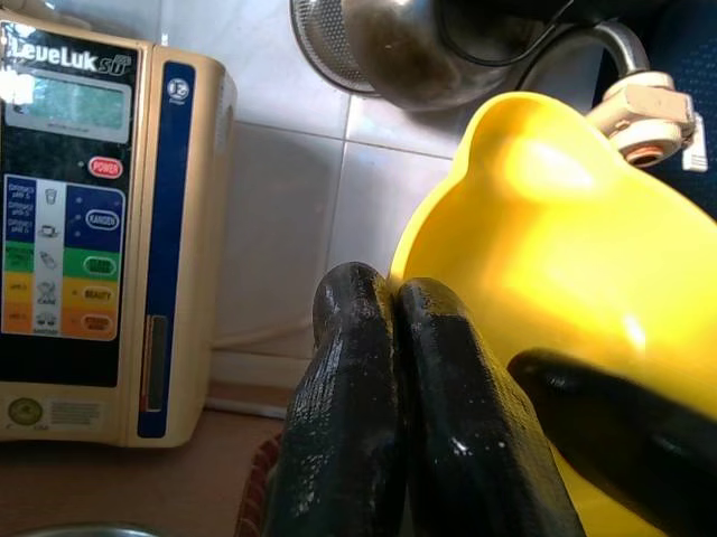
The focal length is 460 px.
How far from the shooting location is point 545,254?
17.4cm

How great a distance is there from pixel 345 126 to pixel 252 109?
0.315ft

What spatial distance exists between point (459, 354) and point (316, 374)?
0.070 ft

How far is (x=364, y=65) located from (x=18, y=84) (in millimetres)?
249

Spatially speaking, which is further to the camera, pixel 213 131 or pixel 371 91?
pixel 371 91

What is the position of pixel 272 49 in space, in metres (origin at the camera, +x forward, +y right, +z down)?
(0.453, -0.088, -0.220)

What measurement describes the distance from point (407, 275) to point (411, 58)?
305 millimetres

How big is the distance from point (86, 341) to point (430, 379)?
30.0 cm

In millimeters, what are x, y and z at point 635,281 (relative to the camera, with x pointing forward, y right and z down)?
(167, 102, 5)

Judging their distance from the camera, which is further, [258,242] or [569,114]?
[258,242]

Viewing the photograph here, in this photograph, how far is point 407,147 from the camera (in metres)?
0.49

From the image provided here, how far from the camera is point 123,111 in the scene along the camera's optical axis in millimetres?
279

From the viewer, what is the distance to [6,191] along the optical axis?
27.4 cm

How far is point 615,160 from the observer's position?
0.15 meters

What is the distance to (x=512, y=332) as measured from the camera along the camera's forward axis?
165mm

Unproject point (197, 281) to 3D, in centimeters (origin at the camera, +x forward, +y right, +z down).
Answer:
(31.5, -11.4, 1.0)

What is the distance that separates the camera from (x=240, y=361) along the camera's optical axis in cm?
48.0

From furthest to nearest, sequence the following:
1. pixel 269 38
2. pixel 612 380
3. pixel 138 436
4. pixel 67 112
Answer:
1. pixel 269 38
2. pixel 138 436
3. pixel 67 112
4. pixel 612 380

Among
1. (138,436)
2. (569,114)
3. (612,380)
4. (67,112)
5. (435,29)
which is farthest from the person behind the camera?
(435,29)

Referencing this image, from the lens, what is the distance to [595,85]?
470 millimetres

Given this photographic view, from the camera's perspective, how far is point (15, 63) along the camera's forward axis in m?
0.27

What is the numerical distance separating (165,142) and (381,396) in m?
0.28

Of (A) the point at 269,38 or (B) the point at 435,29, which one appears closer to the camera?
(B) the point at 435,29
